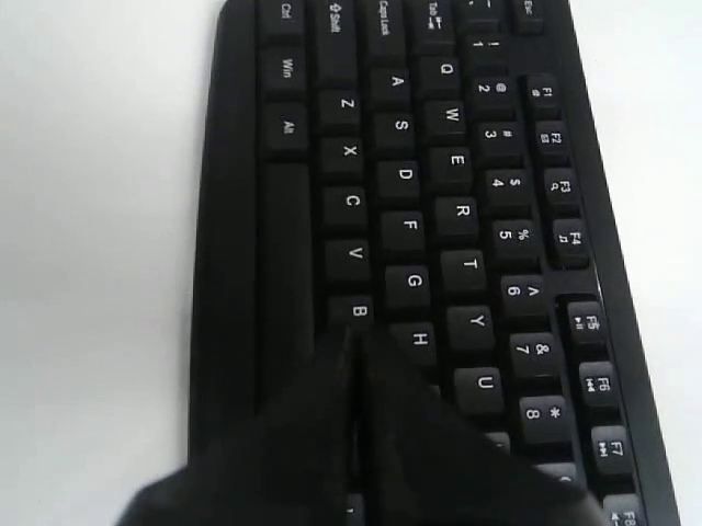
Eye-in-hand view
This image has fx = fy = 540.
| point-to-point distance pixel (293,282)–pixel (476,180) (cm) | 7.4 |
| d(pixel (599,377), pixel (463,209)) (cm) | 6.8 |
| camera-to-pixel (293,282) distance (cm) | 17.4 |
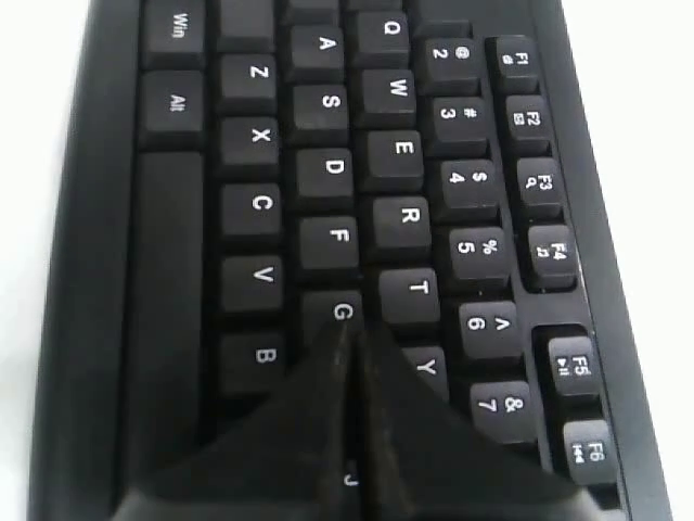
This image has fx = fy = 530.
| point-to-point distance pixel (607,272)–pixel (336,90) (cm) | 8.6 |
| d(pixel (483,147), pixel (488,421)) (cm) | 7.1 |
| camera-to-pixel (336,90) distance (cm) | 14.5 |
